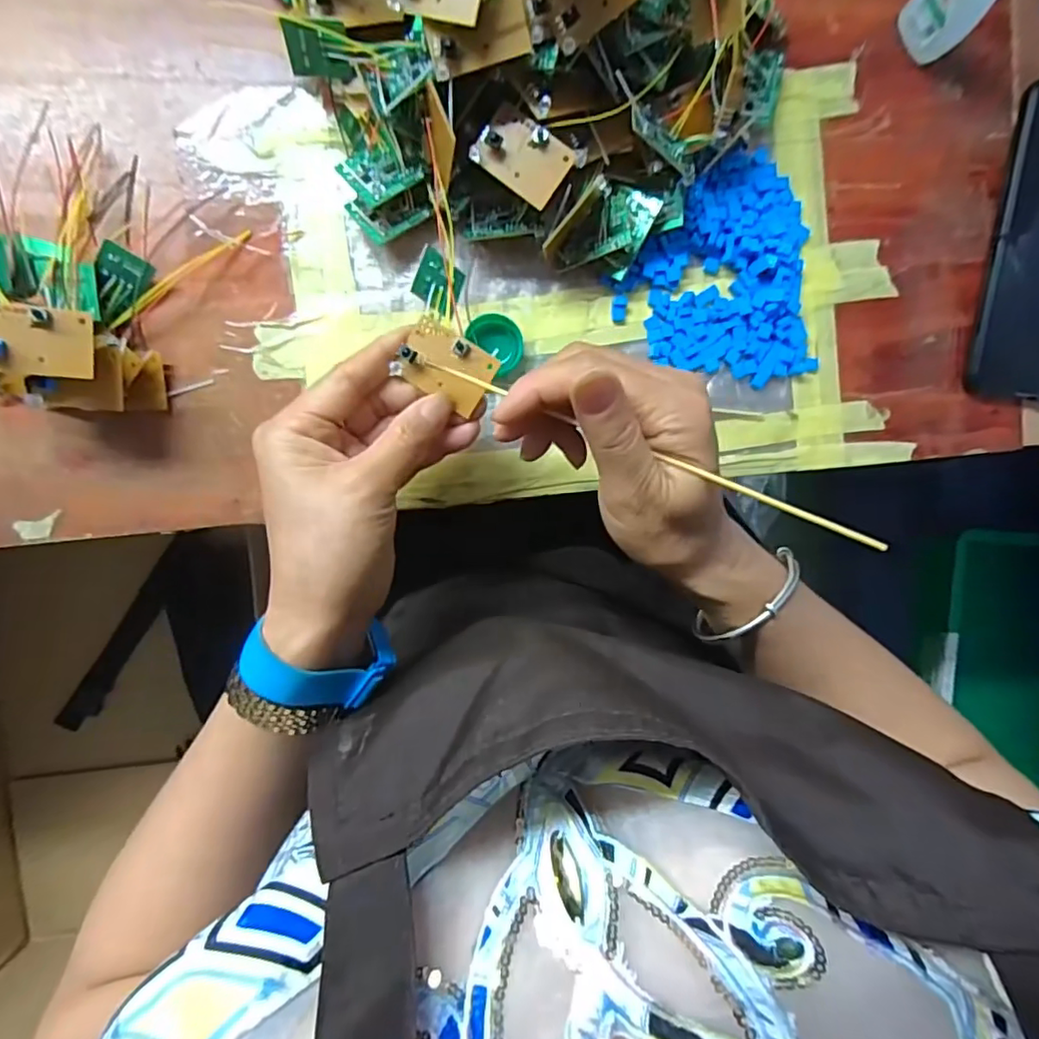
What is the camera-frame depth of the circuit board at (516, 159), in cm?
28.3
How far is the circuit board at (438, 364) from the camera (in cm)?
26.5
